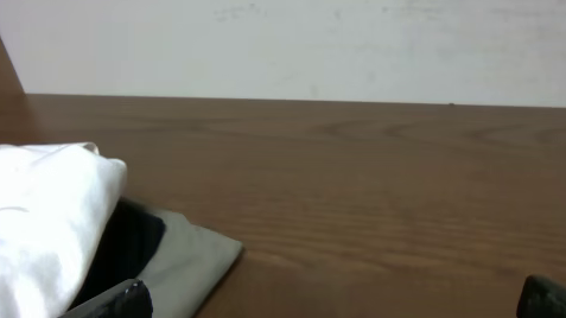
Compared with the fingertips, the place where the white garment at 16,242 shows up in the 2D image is higher.
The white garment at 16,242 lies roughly 7.9 inches from the fingertips.
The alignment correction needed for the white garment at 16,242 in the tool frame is 6.6 inches left and 2.3 inches down.
